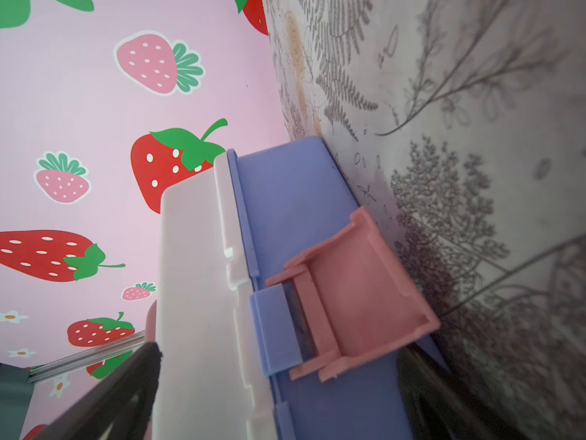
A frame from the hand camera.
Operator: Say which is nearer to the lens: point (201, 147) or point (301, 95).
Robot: Comparing point (201, 147) and point (301, 95), the smaller distance from the camera belongs to point (301, 95).
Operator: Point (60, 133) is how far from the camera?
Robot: Point (60, 133) lies at roughly 32.0 cm from the camera.
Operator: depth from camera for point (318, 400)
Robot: The depth at point (318, 400) is 9.5 cm.
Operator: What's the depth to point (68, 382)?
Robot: In this image, the depth of point (68, 382) is roughly 75.4 cm.
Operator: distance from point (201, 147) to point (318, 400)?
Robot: The straight-line distance between point (201, 147) and point (318, 400) is 38.2 cm.
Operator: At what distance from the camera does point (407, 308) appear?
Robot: Measured from the camera, point (407, 308) is 9.1 cm away.
